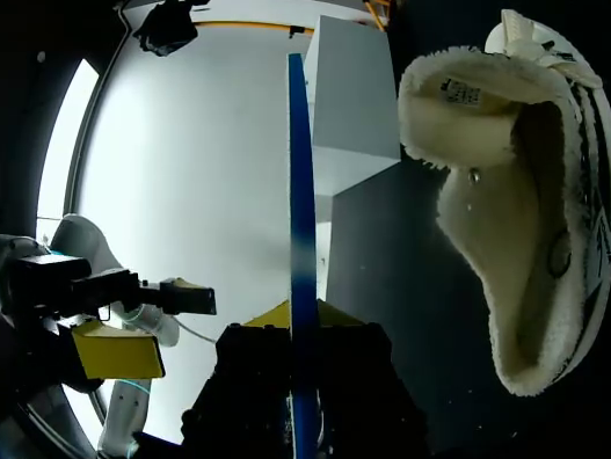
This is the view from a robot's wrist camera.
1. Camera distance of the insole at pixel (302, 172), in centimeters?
8.6
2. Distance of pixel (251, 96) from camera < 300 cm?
Yes.
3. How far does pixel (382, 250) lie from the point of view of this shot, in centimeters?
39.6
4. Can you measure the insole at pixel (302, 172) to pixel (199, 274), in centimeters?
153.1
